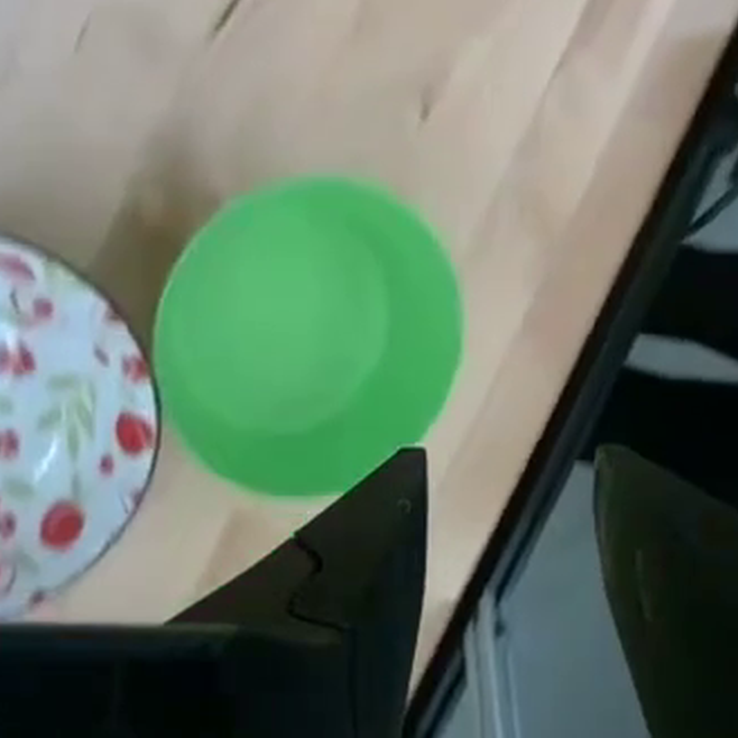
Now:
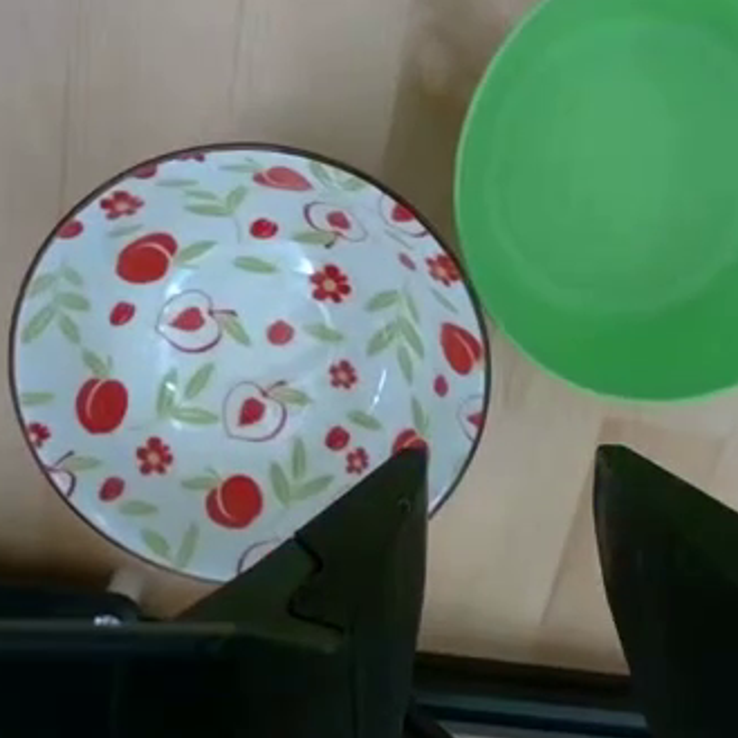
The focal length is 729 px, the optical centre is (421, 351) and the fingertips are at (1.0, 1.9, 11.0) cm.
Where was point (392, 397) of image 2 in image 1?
[55, 470]
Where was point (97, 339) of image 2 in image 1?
out of view
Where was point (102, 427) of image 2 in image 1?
out of view
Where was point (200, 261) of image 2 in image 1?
out of view
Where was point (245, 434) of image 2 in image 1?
out of view
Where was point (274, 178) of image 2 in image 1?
[0, 261]
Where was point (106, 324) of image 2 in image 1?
out of view
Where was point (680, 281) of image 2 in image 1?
[312, 412]
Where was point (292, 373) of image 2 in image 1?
out of view
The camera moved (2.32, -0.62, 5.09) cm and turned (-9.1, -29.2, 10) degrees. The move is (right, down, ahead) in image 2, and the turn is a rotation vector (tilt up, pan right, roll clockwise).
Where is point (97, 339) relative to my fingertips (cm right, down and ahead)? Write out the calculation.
Match in image 1: out of view, so can't triangulate
Depth by eye ≈ 19.0 cm
Right of the camera = (x - centre x) × depth / focal length = (97 - 421) × 19.0 / 729 = -8.4 cm
Down from the camera = (y - centre y) × depth / focal length = (339 - 351) × 19.0 / 729 = -0.3 cm
From the fingertips = (right, down, depth) - fingertips = (-8.4, -0.3, 19.0) - (1.0, 1.9, 11.0) = (-9.4, -2.2, 8.0) cm
Between the fingers? no
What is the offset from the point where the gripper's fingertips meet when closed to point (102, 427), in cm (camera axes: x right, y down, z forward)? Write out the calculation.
Match in image 1: out of view, so can't triangulate
Depth by eye ≈ 19.1 cm
Right of the camera = (x - centre x) × depth / focal length = (102 - 421) × 19.1 / 729 = -8.4 cm
Down from the camera = (y - centre y) × depth / focal length = (427 - 351) × 19.1 / 729 = 2.0 cm
From the fingertips = (right, down, depth) - fingertips = (-8.4, 2.0, 19.1) - (1.0, 1.9, 11.0) = (-9.4, 0.1, 8.1) cm
Between the fingers? no
